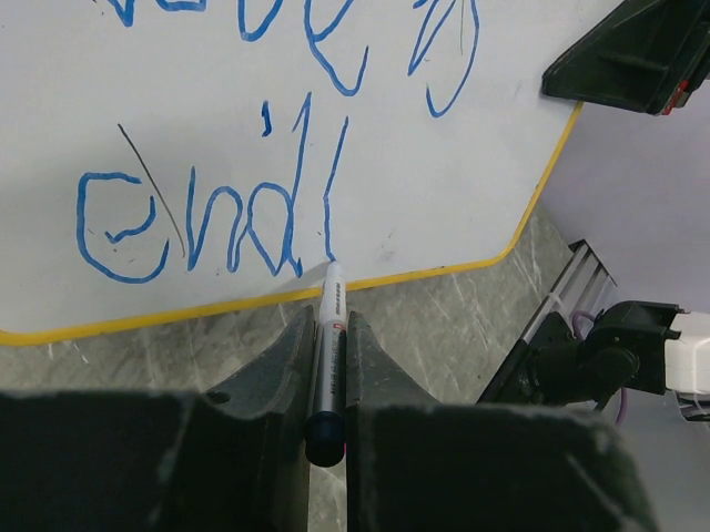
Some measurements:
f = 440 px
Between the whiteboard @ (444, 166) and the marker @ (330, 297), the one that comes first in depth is the marker.
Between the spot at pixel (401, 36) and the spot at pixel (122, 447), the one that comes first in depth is the spot at pixel (122, 447).
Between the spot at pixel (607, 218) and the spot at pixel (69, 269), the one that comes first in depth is the spot at pixel (69, 269).
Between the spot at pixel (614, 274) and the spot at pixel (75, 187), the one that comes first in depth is the spot at pixel (75, 187).
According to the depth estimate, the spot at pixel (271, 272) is 18.8 cm from the camera.
